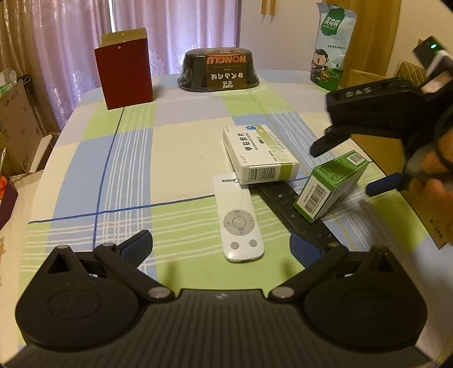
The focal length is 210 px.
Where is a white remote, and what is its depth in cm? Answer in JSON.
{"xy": [243, 243], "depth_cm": 19.7}
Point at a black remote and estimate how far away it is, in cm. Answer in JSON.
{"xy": [279, 196], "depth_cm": 23.8}
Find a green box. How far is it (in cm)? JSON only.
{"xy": [332, 180], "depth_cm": 18.3}
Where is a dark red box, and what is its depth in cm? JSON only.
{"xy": [121, 55], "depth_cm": 32.4}
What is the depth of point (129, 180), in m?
0.27
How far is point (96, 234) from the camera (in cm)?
20.7
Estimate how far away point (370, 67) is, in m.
0.69
